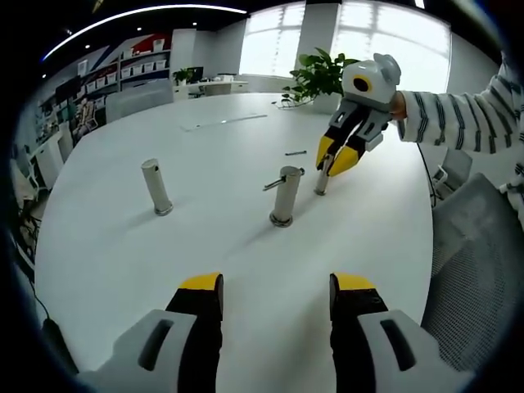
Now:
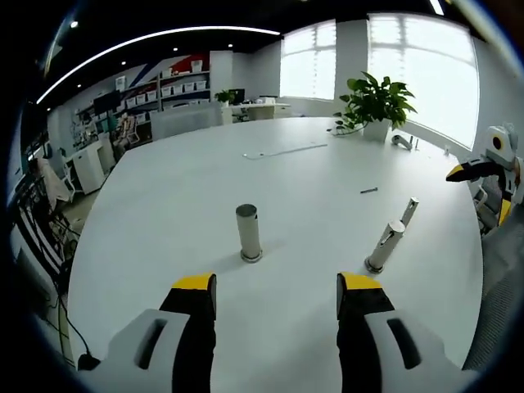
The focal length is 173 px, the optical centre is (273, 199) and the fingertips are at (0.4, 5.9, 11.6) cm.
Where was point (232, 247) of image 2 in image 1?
[150, 204]
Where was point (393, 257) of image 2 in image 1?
[308, 213]
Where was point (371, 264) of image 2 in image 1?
[276, 218]
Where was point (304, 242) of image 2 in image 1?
[212, 197]
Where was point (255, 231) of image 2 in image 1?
[160, 184]
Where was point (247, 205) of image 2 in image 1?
[151, 160]
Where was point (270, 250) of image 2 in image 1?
[181, 204]
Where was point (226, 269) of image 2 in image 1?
[139, 223]
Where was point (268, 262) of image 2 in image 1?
[177, 215]
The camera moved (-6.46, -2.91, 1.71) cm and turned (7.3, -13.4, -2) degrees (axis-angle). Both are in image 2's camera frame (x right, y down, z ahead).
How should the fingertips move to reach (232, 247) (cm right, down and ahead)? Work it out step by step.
Match in image 1: (150, 204)
Lens distortion: too large to triangulate
Depth ≈ 19.8 cm
Right of the camera ≈ -4.8 cm
Down from the camera ≈ 5.7 cm
From the fingertips = (right, down, depth) - fingertips = (-4.8, 5.7, 19.8) - (0.4, 5.9, 11.6) = (-5.2, -0.2, 8.2) cm
Is that point where the fingertips would close? no
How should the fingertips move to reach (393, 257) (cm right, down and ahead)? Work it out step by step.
Match in image 1: (308, 213)
Lens distortion: too large to triangulate
Depth ≈ 17.6 cm
Right of the camera ≈ 15.6 cm
Down from the camera ≈ 7.5 cm
From the fingertips = (right, down, depth) - fingertips = (15.6, 7.5, 17.6) - (0.4, 5.9, 11.6) = (15.2, 1.6, 6.0) cm
Is that point where the fingertips would close? no
